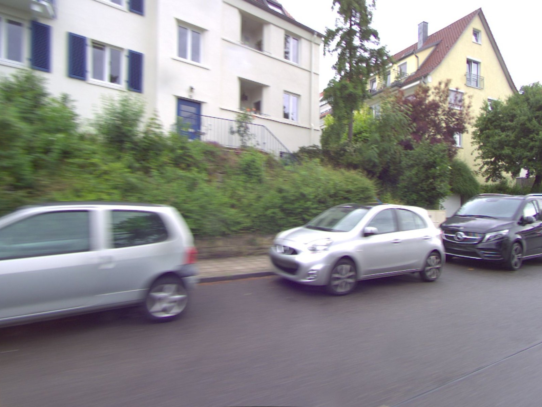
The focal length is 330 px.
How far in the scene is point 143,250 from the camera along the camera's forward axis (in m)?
3.96

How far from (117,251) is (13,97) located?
6545 millimetres

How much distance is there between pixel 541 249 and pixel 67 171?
12.6 m

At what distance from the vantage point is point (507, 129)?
2035 centimetres

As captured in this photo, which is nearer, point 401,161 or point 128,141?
point 128,141

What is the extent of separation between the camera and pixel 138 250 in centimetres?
394

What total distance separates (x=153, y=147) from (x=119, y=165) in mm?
1451

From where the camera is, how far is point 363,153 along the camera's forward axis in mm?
14370

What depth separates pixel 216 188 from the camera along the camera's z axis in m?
8.51

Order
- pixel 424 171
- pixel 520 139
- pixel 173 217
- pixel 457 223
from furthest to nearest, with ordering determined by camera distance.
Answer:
pixel 520 139 → pixel 424 171 → pixel 457 223 → pixel 173 217

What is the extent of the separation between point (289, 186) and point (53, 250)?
682 centimetres

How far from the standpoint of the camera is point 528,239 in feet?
29.8

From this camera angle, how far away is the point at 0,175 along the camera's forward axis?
679cm

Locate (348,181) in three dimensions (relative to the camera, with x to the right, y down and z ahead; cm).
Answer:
(246, -67, 1072)

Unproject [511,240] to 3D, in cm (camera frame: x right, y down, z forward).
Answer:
(600, 88, 844)

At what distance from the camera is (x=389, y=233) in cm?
625

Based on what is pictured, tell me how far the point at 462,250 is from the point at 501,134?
1522 centimetres

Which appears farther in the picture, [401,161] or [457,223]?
[401,161]

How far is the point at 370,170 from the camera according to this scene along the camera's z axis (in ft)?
50.3

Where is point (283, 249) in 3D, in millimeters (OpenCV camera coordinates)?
(207, 760, 5760)

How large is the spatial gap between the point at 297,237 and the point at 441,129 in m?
14.2

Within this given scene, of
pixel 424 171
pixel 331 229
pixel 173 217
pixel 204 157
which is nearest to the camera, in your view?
pixel 173 217

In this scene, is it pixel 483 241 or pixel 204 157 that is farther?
pixel 204 157
